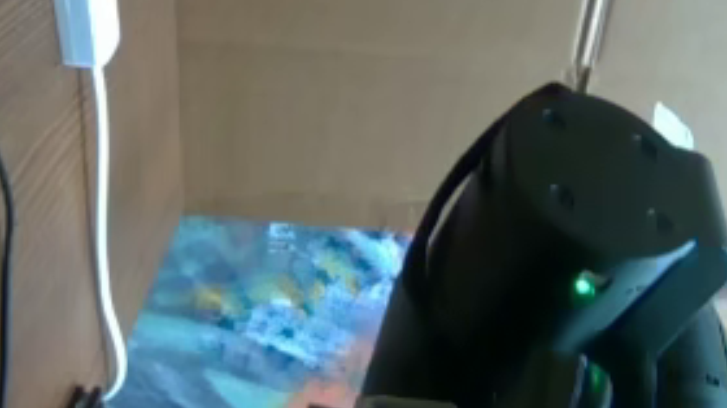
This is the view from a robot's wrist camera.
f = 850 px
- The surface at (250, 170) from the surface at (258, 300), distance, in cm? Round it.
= 19
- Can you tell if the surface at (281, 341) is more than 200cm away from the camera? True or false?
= False
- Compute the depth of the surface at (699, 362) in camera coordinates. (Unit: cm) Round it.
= 28
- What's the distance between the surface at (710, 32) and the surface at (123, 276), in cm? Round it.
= 65
